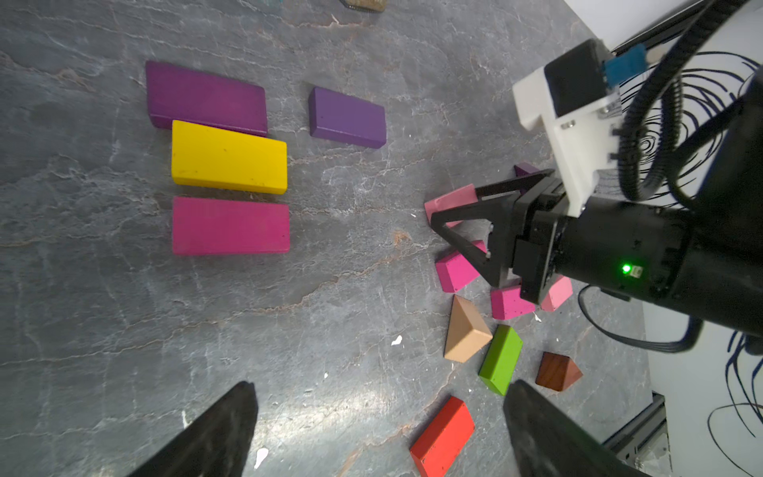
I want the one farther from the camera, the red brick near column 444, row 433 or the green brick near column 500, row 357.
green brick

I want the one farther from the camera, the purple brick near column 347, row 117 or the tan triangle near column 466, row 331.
tan triangle

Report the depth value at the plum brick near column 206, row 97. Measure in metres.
0.15

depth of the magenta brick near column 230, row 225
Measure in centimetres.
15

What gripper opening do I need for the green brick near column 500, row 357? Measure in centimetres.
3

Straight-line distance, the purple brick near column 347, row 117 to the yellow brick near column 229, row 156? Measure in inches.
3

